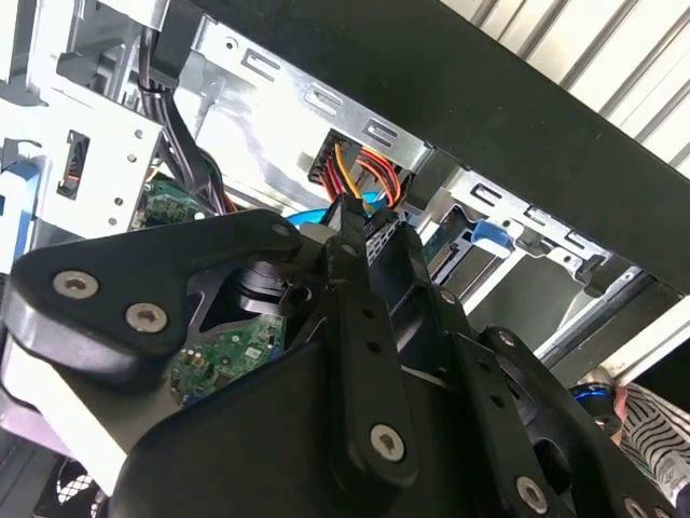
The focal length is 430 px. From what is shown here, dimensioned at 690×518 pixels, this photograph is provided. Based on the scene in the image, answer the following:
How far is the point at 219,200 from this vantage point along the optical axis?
0.261 metres

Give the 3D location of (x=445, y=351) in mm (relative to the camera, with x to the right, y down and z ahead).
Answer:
(24, 22, 100)

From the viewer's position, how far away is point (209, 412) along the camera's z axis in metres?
0.063

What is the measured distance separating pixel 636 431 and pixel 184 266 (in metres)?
0.851

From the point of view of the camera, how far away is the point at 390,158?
151mm

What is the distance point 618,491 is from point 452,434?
0.107 feet

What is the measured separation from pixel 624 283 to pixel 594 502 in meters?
0.134

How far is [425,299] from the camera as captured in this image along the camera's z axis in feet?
0.411

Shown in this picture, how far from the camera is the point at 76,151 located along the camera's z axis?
158 mm

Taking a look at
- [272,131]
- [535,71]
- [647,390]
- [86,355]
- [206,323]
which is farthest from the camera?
[647,390]

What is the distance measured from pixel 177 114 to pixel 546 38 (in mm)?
246

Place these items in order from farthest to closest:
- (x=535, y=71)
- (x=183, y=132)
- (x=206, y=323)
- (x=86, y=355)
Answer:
(x=183, y=132)
(x=535, y=71)
(x=206, y=323)
(x=86, y=355)

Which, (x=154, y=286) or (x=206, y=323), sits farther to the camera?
(x=206, y=323)

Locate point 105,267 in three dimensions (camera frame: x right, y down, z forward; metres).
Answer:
(-0.041, 0.002, 0.074)

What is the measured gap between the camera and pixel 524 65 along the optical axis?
0.130 m

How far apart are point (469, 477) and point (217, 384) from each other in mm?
409

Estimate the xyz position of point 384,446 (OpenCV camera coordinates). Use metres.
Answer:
(0.006, 0.028, 0.063)

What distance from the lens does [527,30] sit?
28.1cm

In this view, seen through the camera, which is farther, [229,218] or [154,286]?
[229,218]

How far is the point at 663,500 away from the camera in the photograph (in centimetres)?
8.2

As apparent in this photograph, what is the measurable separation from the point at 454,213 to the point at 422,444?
13.6 cm

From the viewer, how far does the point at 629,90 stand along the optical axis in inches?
12.02
